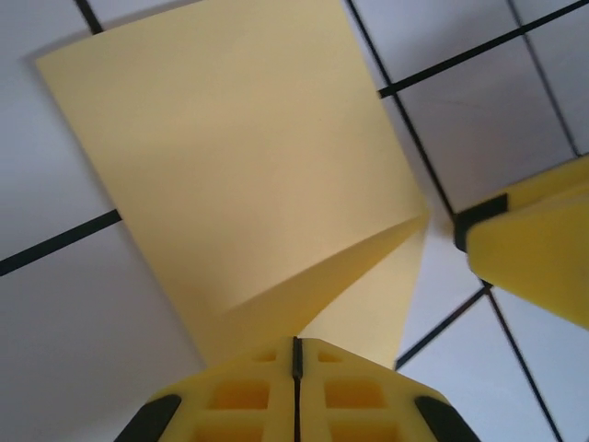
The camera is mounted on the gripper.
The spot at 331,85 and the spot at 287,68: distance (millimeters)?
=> 19 millimeters
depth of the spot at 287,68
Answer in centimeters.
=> 14.1 centimeters
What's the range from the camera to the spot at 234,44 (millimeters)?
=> 134 millimeters
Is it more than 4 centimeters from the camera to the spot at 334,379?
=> yes
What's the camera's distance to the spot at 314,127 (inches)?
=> 5.6 inches
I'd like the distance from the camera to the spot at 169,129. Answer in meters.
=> 0.123 meters
